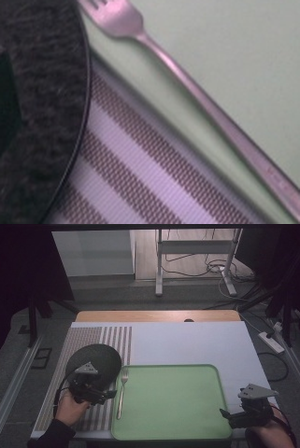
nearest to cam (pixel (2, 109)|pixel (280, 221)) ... pixel (2, 109)
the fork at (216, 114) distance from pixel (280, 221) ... 6 cm
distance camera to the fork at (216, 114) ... 17 cm
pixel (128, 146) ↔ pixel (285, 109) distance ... 9 cm
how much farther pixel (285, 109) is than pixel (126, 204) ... 3 cm
